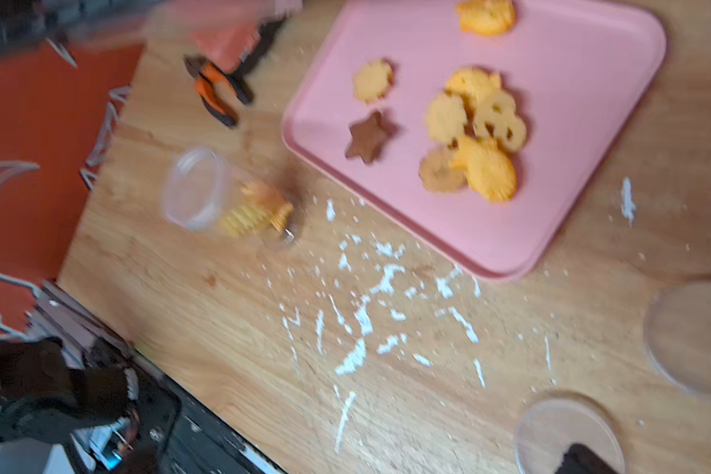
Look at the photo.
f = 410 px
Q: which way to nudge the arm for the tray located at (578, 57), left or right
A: Aligning the TCP with the tray located at (578, 57) requires a shift to the right.
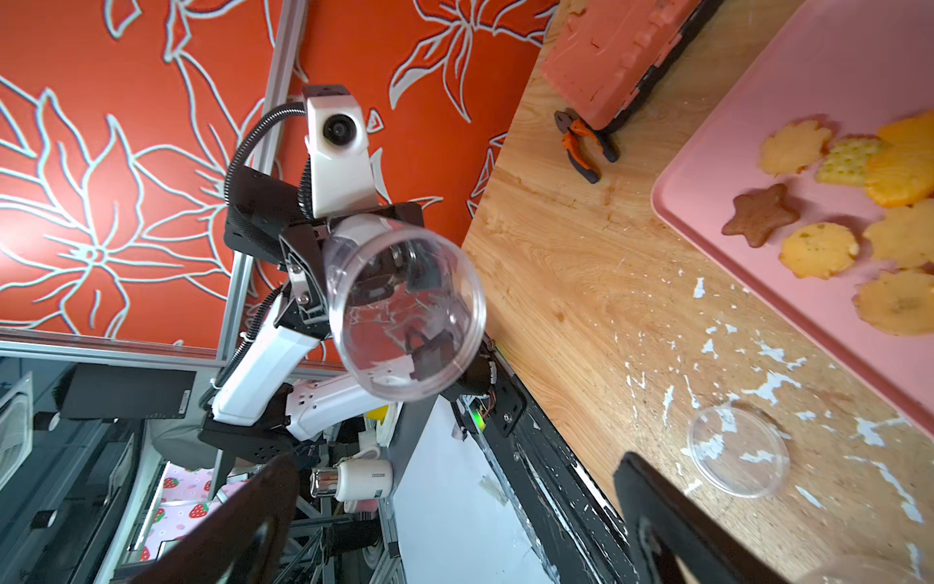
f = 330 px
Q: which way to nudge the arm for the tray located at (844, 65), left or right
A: Aligning the TCP with the tray located at (844, 65) requires a shift to the right.
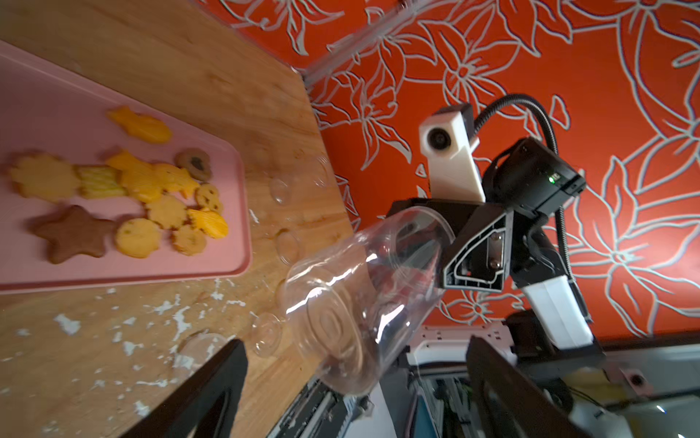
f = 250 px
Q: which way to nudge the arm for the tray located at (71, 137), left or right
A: Aligning the TCP with the tray located at (71, 137) requires a shift to the left.
